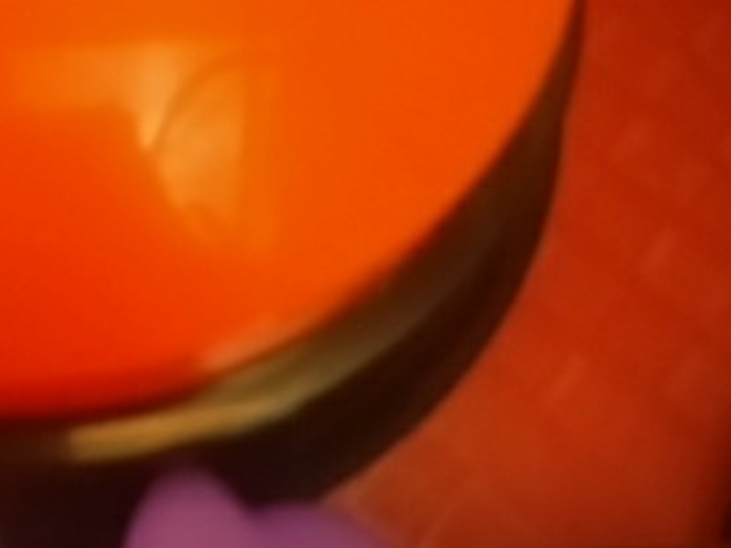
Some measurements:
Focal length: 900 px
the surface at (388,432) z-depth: 6.6 cm
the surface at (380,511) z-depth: 7.7 cm
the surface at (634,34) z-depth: 10.1 cm
